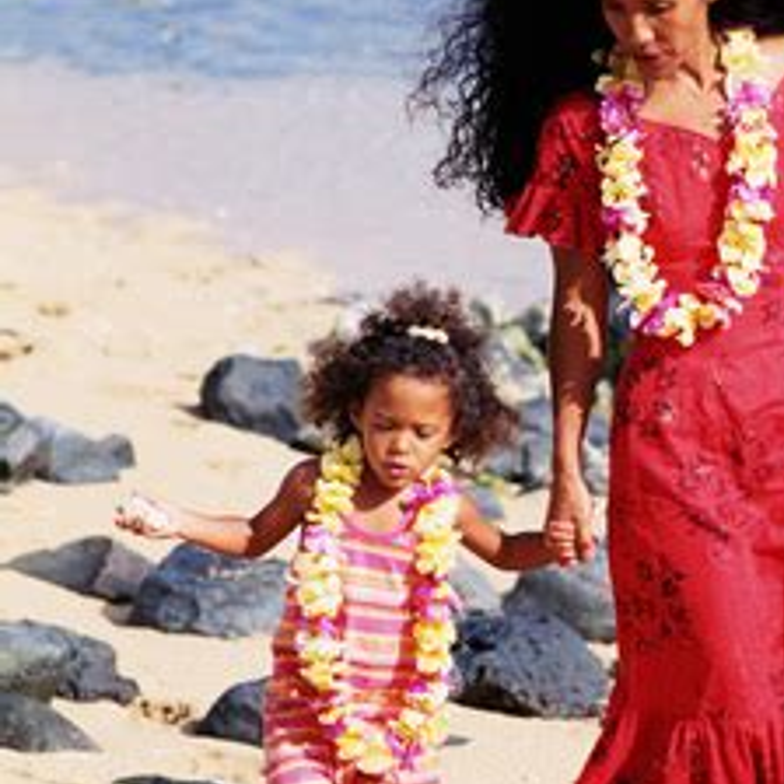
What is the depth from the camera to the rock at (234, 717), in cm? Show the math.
Edges: (193, 727), (264, 727)
Real size parallel to the image plane ≈ 15.9 cm
Size in the image = 264 − 193 = 71 px
Focal length ≈ 6930 px
Distance from the camera = focal length × real size ÷ size in the image = 6930 × 15.9 ÷ 71 = 1551.9 cm
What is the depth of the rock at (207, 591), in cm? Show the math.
Edges: (139, 585), (281, 604)
Real size parallel to the image plane ≈ 35.8 cm
Size in the image = √((281 − 139)² + (604 − 585)²) = 143 px
Distance from the camera = focal length × real size ÷ size in the image = 6930 × 35.8 ÷ 143 = 1734.9 cm
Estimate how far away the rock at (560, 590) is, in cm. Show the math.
Edges: (505, 597), (613, 597)
Real size parallel to the image plane ≈ 28.5 cm
Size in the image = 613 − 505 = 108 px
Distance from the camera = focal length × real size ÷ size in the image = 6930 × 28.5 ÷ 108 = 1828.8 cm
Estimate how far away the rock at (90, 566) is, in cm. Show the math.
Edges: (14, 559), (131, 601)
Real size parallel to the image plane ≈ 32.1 cm
Size in the image = √((131 − 14)² + (601 − 559)²) = 124 px
Distance from the camera = focal length × real size ÷ size in the image = 6930 × 32.1 ÷ 124 = 1794.0 cm
